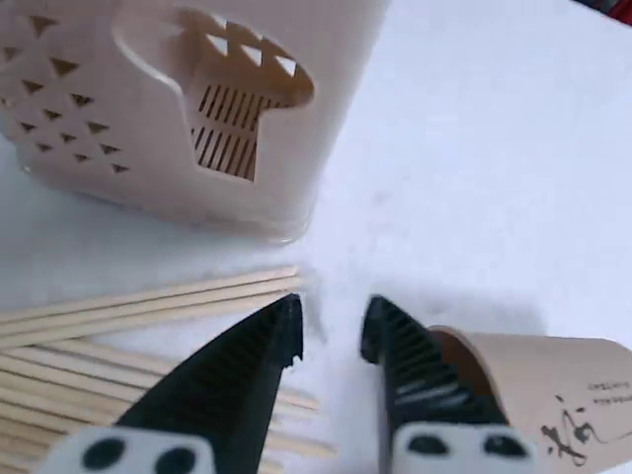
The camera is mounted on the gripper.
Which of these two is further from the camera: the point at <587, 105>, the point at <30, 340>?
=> point at <587, 105>
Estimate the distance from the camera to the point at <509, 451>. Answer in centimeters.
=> 7.4
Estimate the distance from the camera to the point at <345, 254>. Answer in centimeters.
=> 23.5
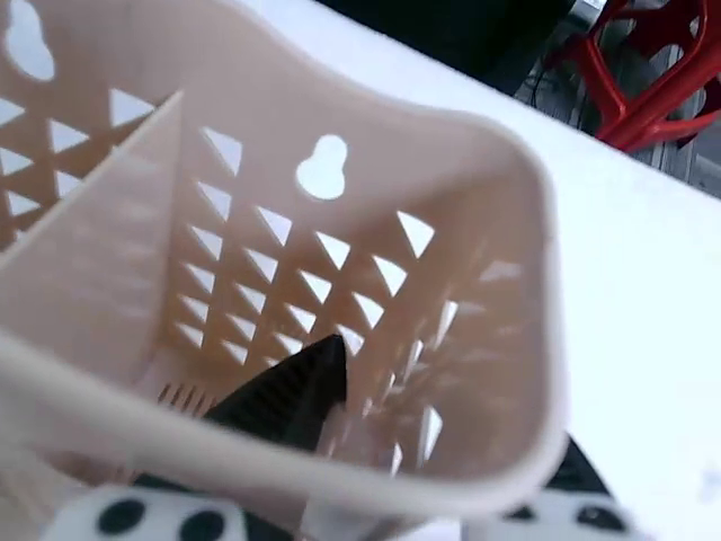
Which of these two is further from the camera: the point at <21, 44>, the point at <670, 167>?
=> point at <670, 167>
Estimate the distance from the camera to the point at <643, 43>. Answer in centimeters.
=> 117.8
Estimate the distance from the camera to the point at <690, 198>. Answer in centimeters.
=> 27.5
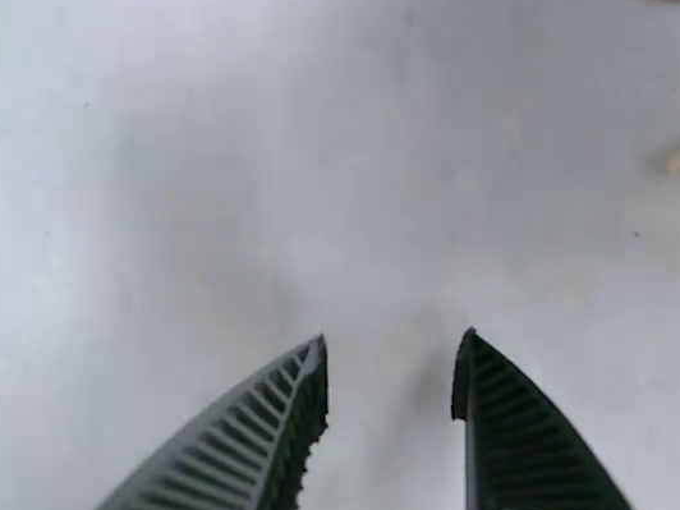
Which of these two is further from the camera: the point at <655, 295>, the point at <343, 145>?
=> point at <343, 145>
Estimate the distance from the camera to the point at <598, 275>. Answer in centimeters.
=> 13.1
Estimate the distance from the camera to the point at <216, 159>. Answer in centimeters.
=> 16.0
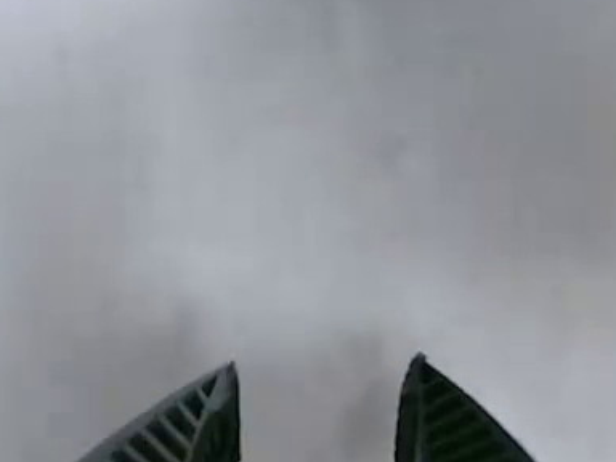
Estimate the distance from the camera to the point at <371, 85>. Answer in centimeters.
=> 15.7
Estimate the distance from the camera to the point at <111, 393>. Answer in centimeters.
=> 16.0
